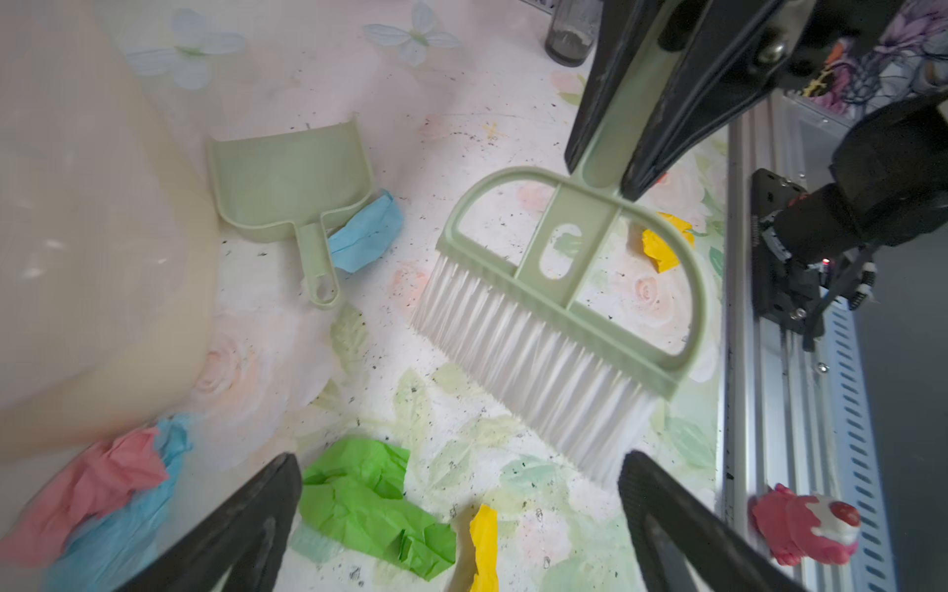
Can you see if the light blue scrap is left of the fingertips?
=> Yes
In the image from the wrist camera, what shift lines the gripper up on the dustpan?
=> 14.7 cm to the left; 2.6 cm up
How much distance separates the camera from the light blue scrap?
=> ~27.8 cm
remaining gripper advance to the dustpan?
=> ~24.1 cm
